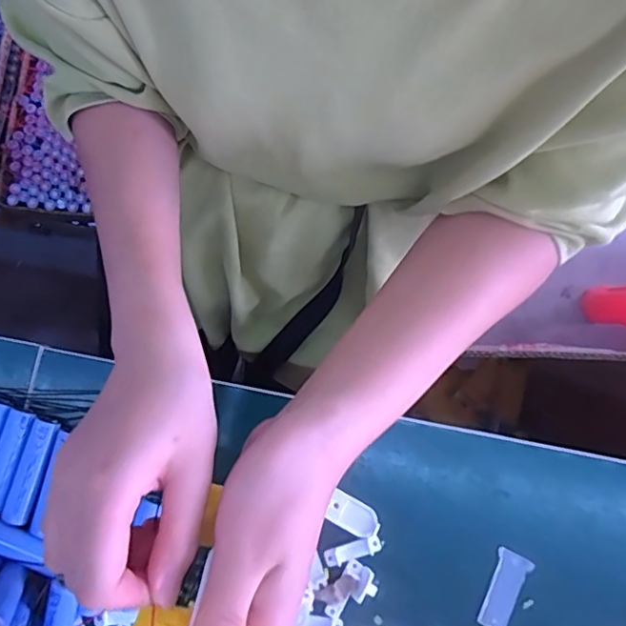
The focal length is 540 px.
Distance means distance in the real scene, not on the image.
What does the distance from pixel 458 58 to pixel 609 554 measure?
1.113 ft

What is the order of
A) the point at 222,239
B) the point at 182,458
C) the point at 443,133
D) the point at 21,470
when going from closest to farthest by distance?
1. the point at 182,458
2. the point at 443,133
3. the point at 21,470
4. the point at 222,239

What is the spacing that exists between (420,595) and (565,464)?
132mm

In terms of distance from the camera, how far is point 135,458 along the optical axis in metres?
0.232

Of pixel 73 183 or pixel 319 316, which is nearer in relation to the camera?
pixel 319 316

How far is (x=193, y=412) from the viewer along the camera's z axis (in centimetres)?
25.8

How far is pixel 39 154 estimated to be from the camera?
2.579 ft

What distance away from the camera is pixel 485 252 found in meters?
0.342

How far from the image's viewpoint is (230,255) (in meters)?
0.453

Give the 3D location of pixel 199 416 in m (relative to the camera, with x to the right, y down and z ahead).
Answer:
(-0.056, 0.048, 0.259)

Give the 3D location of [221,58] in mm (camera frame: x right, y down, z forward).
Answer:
(-47, -129, 255)

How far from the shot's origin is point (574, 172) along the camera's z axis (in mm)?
309

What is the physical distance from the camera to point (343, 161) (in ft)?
1.129

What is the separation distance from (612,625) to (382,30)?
0.395 metres

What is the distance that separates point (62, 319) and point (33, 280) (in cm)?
13.9

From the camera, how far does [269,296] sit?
1.616 ft

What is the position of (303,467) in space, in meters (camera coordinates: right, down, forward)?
(-0.007, 0.067, 0.255)

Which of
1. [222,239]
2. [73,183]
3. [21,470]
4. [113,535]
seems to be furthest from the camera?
[73,183]

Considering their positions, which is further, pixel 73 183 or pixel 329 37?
pixel 73 183

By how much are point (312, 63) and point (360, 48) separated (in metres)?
0.025

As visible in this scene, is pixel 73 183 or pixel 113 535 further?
pixel 73 183

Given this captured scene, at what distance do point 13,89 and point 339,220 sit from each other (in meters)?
0.698

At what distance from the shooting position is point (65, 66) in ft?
1.020
